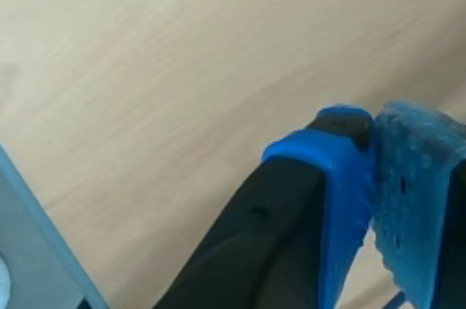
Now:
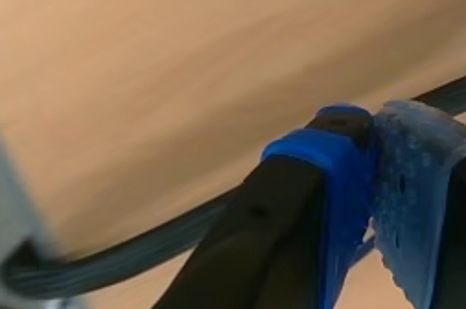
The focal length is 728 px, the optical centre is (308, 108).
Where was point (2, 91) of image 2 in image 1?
[46, 171]
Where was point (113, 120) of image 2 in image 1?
[154, 187]
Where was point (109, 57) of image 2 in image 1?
[144, 128]
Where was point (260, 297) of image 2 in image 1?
on the gripper
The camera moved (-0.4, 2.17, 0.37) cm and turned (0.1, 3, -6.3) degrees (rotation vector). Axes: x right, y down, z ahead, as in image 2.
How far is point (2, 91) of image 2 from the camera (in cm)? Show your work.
Match in image 1: (46, 171)
Lens distortion: small
Without the rotation = (46, 171) rotated by (-0.1, -3, 6.3) degrees = (-3, 142)
Parallax in y = 142 - 91 = 51 px
Pixels from centre = 142 - 108 = 34 px
Depth = (focal length * move down - pixels from centre * move ahead) / parallax = (728 * 2.17 - 34 * 0.37) / 51 = (1579.76 - 12.58) / 51 = 1567.18 / 51 = 30.7 cm
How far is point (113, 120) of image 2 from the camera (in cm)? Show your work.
Match in image 1: (154, 187)
Lens distortion: small
Without the rotation = (154, 187) rotated by (-0.1, -3, 6.3) degrees = (106, 170)
Parallax in y = 170 - 120 = 50 px
Pixels from centre = 170 - 108 = 62 px
Depth = (focal length * move down - pixels from centre * move ahead) / parallax = (728 * 2.17 - 62 * 0.37) / 50 = (1579.76 - 22.94) / 50 = 1556.82 / 50 = 31.1 cm
